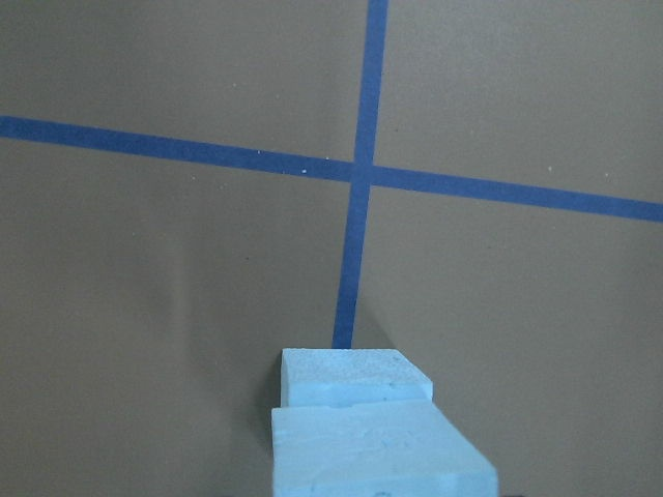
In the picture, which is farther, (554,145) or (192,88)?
(554,145)

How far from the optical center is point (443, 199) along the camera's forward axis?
24.7 centimetres

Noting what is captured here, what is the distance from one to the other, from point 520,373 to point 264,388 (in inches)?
5.33

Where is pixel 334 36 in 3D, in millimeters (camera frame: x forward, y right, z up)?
(237, 1, 105)

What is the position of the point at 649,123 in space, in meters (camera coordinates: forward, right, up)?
(0.258, 0.171, 0.068)

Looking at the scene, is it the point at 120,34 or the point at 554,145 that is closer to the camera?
the point at 120,34

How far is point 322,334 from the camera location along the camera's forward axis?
0.24m

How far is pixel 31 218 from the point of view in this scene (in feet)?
0.74

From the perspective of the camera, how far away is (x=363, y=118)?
24.0cm

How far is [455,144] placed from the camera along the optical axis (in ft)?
0.81

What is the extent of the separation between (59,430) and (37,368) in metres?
0.03

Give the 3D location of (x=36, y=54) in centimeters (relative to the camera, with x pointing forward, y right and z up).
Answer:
(22.2, -13.7, 9.1)

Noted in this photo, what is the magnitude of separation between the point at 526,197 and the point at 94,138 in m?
0.22

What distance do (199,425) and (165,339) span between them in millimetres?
46

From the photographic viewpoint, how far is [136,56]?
0.23 meters

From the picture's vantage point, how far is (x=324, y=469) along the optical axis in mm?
133

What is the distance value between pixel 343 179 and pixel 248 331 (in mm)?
90

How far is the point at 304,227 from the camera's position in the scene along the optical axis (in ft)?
0.79

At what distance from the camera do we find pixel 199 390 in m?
0.24

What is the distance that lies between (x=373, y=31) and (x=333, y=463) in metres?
0.20

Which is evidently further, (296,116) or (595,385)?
(595,385)
